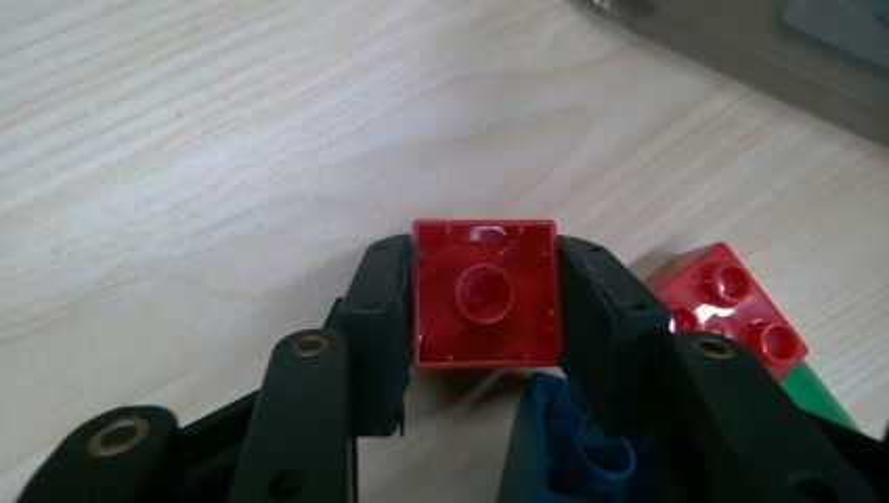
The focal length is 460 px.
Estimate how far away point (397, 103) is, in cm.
13.0
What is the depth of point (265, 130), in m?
0.13
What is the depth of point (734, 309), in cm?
10.3
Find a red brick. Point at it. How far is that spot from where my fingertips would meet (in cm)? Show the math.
Where the fingertips would meet: pixel (483, 282), depth ≈ 11.4 cm
Red brick: pixel (483, 309), depth ≈ 9.2 cm
Forward = object depth - fingertip depth = 9.2 - 11.4 = -2.2 cm
Right of the fingertips ≈ -0.2 cm
Down from the fingertips ≈ 0.4 cm
Straight-line distance = √(forward² + right² + down²) = √((-2.2)² + (-0.2)² + 0.4²) = 2.2 cm
